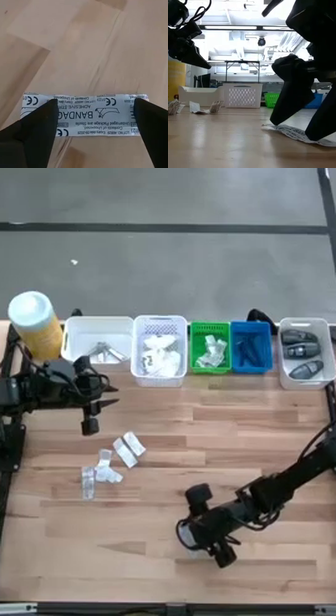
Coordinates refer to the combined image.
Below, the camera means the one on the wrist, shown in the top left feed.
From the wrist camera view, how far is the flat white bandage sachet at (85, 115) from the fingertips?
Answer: It measures 1.3 centimeters.
